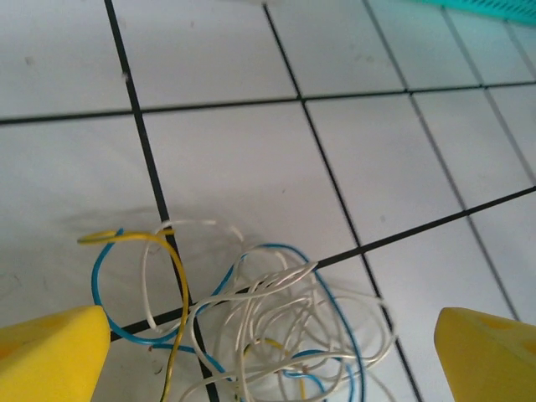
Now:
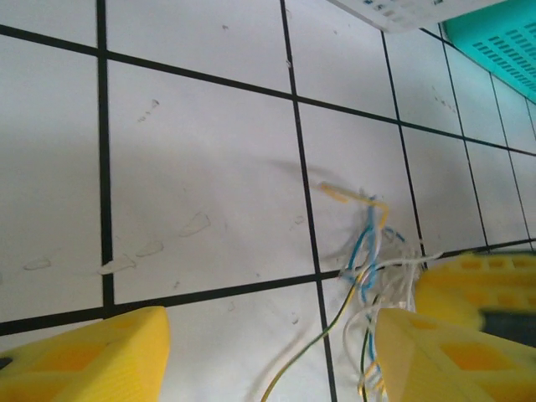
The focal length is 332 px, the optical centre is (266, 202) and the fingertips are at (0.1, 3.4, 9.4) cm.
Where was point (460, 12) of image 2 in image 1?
out of view
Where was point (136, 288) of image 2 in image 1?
out of view
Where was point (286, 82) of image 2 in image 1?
[124, 98]
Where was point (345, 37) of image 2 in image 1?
[208, 25]
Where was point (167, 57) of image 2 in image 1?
out of view
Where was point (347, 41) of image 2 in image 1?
[213, 28]
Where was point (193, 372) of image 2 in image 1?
out of view
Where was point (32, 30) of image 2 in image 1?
out of view
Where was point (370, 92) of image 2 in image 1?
[251, 74]
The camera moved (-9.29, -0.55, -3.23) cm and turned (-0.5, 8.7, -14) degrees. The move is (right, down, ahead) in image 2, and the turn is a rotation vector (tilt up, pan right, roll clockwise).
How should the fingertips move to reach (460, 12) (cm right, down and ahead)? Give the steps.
In image 1: out of view, so can't triangulate
Depth by eye ≈ 21.9 cm
Right of the camera ≈ 12.9 cm
Down from the camera ≈ -12.7 cm
Offset = (right, down, depth) - fingertips = (12.9, -12.7, 21.9) - (0.1, 3.4, 9.4) = (12.8, -16.1, 12.5) cm
Between the fingers? no
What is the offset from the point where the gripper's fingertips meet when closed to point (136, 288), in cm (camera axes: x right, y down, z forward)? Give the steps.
In image 1: out of view, so can't triangulate
Depth by eye ≈ 12.3 cm
Right of the camera = (x - centre x) × depth / focal length = (136 - 266) × 12.3 / 332 = -4.8 cm
Down from the camera = (y - centre y) × depth / focal length = (288 - 202) × 12.3 / 332 = 3.2 cm
Offset = (right, down, depth) - fingertips = (-4.8, 3.2, 12.3) - (0.1, 3.4, 9.4) = (-4.9, -0.2, 2.9) cm
Between the fingers? no
